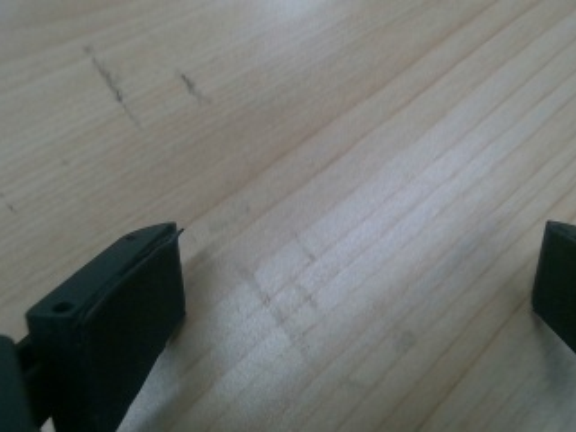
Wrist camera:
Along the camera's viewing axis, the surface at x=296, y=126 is one hundred twenty-three millimetres out.
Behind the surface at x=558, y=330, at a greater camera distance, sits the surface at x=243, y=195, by thirty-six millimetres.
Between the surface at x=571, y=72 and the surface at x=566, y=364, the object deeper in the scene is the surface at x=571, y=72.
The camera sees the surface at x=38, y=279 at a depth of one hundred ten millimetres.
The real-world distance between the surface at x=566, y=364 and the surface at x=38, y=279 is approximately one hundred thirty-nine millimetres.
